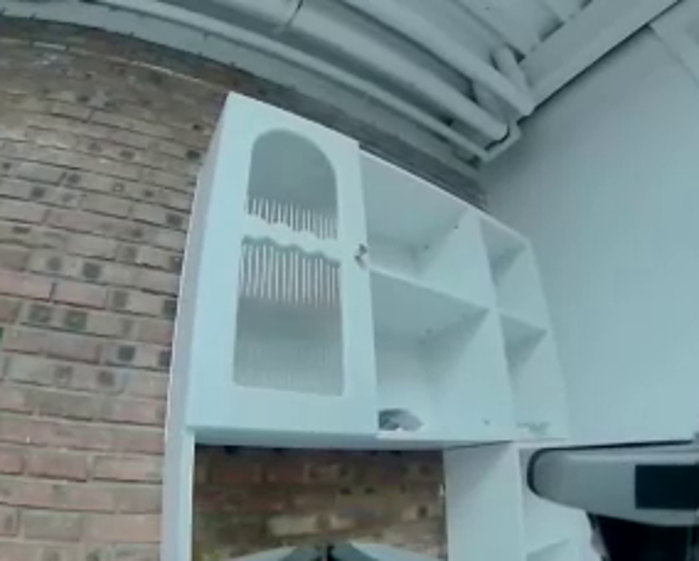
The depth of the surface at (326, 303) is 62 centimeters.
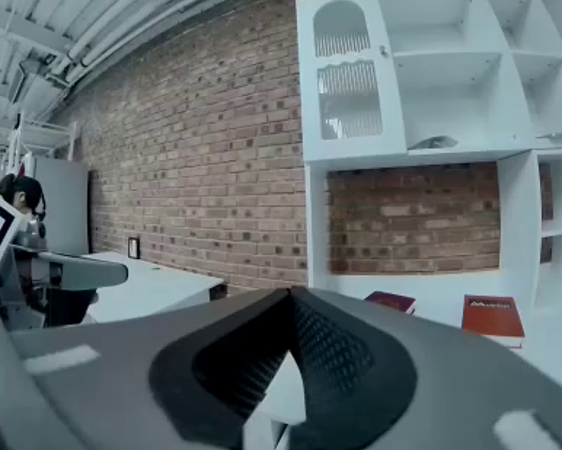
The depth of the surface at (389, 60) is 49 centimeters.
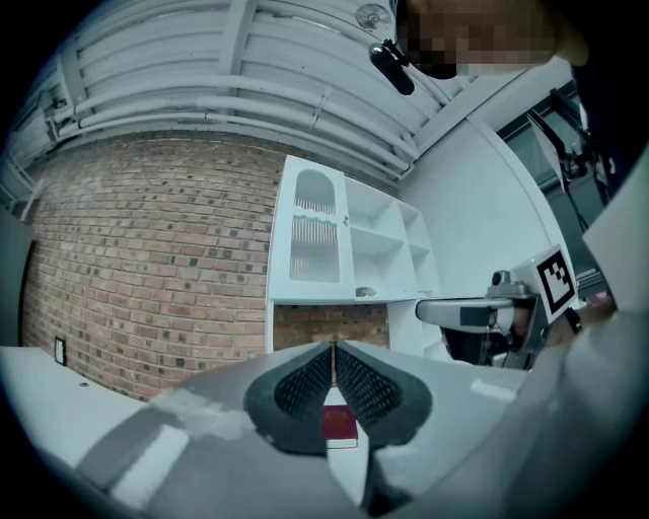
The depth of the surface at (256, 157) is 90 centimeters.
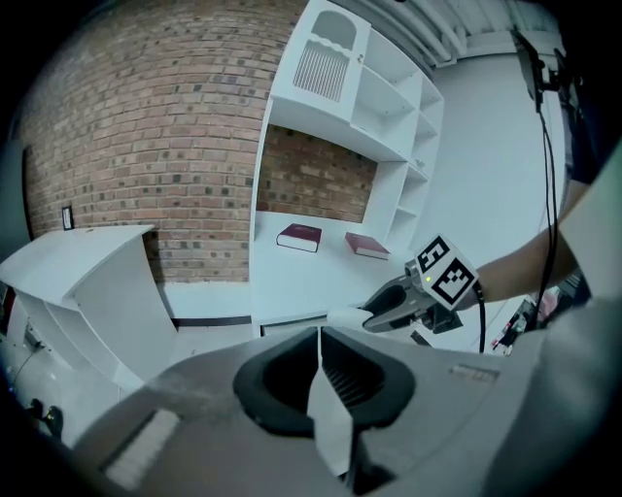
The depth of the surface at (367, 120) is 66 centimeters.
